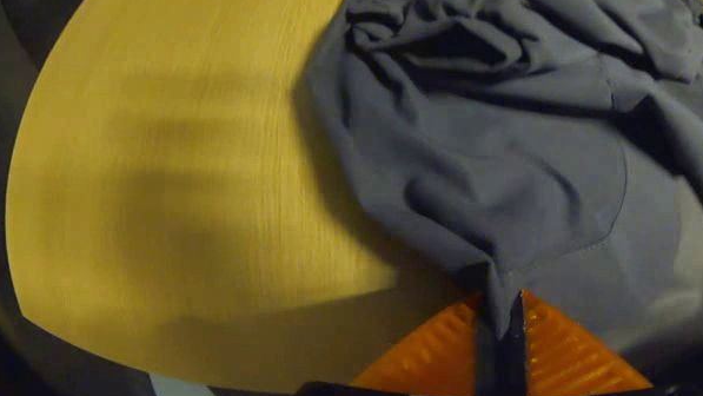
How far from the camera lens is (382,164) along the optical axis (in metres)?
0.184

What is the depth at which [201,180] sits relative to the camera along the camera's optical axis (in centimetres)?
21.0

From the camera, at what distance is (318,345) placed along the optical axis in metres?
0.169

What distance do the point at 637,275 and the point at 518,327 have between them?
104 millimetres

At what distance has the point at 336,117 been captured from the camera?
19.7 centimetres

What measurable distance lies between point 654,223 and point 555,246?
0.075 metres

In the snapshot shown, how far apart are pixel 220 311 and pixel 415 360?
0.118 m

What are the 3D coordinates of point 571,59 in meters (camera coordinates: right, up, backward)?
(0.131, 0.096, -0.186)

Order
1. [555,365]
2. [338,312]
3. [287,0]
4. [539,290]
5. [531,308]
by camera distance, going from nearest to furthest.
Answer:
1. [555,365]
2. [531,308]
3. [539,290]
4. [338,312]
5. [287,0]

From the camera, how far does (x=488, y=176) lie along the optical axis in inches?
6.74

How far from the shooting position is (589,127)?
0.186 m

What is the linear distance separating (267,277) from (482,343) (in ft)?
0.371

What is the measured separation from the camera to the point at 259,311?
17.8cm

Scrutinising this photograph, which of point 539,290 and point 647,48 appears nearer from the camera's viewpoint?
point 539,290

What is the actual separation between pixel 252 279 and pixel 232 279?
0.011 metres

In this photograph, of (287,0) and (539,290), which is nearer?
(539,290)

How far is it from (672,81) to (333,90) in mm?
250

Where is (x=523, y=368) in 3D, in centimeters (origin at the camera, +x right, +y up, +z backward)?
(4.0, -5.5, -8.6)

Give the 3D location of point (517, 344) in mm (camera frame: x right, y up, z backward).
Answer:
(45, -53, -99)

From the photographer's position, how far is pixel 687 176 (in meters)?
0.171

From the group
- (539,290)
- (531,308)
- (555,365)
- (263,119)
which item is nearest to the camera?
(555,365)

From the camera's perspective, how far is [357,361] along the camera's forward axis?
0.537ft
